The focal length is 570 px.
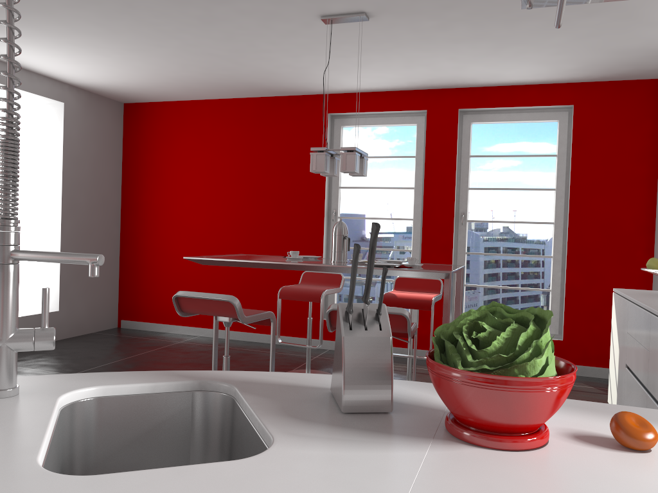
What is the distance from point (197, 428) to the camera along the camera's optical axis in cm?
115

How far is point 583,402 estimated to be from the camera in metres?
1.09

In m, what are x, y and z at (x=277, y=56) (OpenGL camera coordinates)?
(-0.41, 1.54, -4.60)

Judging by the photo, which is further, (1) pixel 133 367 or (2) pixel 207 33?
(1) pixel 133 367

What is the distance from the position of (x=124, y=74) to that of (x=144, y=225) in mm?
1811

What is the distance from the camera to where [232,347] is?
573 centimetres

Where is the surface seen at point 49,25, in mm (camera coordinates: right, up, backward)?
(-1994, 1581, -4071)

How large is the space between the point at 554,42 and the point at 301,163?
106 inches

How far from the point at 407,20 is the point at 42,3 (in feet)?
7.75

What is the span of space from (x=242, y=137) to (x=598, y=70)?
3453mm

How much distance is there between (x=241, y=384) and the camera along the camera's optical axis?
1.14 m

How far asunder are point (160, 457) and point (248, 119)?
528 cm

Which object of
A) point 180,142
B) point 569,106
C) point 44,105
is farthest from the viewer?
point 180,142

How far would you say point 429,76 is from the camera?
5015mm

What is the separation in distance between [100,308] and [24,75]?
8.31 feet

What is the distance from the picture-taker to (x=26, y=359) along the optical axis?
4.92 metres

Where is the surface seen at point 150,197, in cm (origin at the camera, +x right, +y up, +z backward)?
(-203, 56, -648)

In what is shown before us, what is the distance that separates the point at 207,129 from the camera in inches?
245

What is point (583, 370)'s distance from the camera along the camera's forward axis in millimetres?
5036

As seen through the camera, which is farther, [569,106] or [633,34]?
[569,106]

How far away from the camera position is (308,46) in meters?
4.33

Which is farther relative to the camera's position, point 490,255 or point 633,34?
point 490,255

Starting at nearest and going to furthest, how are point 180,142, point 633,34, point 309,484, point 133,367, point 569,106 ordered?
point 309,484, point 633,34, point 133,367, point 569,106, point 180,142
